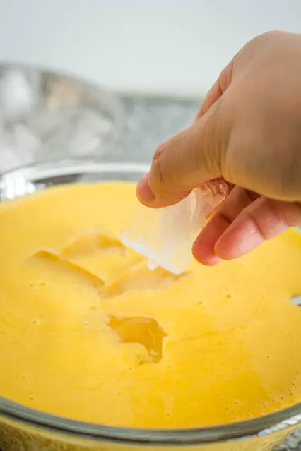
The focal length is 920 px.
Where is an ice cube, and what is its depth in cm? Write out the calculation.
Position in the image: (174, 227)
Opposite edges: (141, 254), (227, 183)
Size in pixels = √((227 − 141)² + (254 − 183)²) = 112 px
Physical size ≈ 4.7 cm
Distance from the camera = focal length × physical size / size in pixels = 920 × 4.7 / 112 = 38.6 cm
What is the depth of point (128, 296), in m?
0.40
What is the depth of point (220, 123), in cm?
30.5
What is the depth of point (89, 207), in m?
0.48
